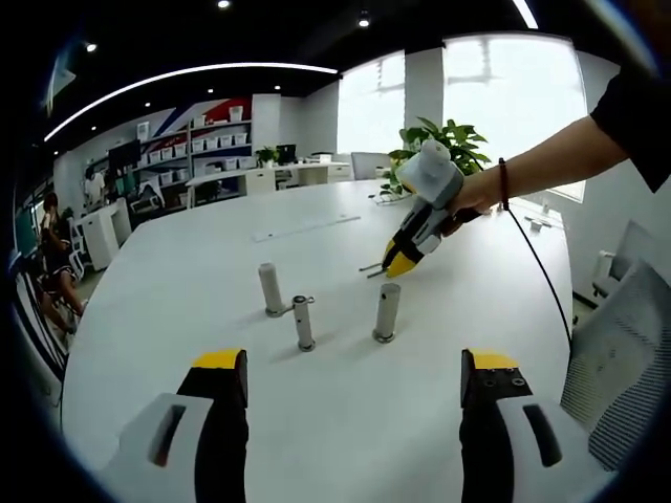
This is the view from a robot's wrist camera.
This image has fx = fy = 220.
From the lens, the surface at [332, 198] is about 848mm away.
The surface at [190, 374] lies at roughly 70mm from the camera.
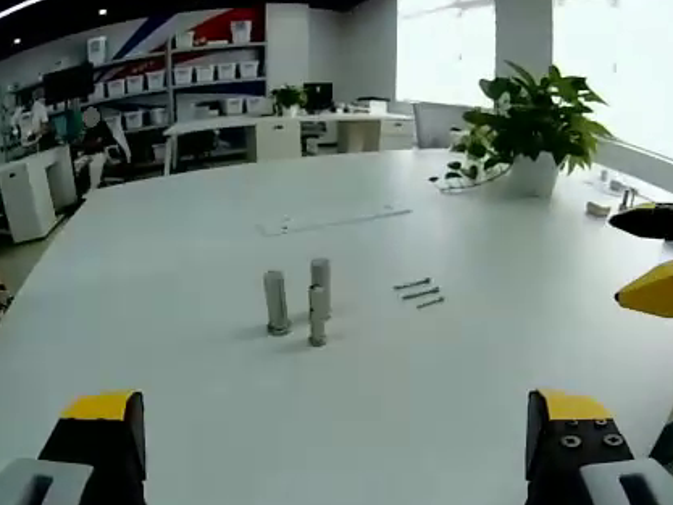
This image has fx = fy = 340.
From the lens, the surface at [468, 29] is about 2826mm away.
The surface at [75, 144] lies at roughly 3267mm from the camera.
